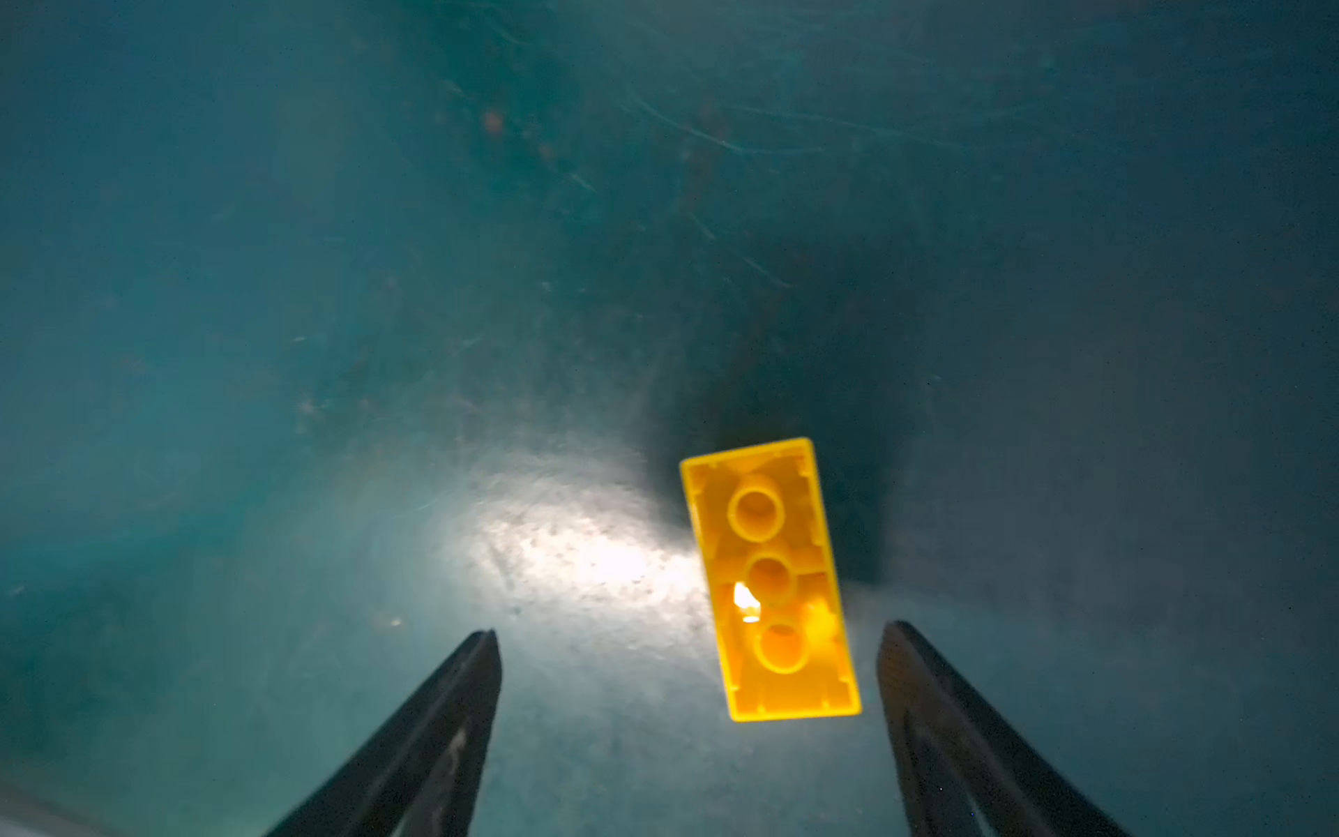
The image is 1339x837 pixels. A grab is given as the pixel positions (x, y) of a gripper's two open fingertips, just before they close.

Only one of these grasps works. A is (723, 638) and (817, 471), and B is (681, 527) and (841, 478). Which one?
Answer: B

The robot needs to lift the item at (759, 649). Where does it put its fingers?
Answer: [[677, 571], [867, 541]]

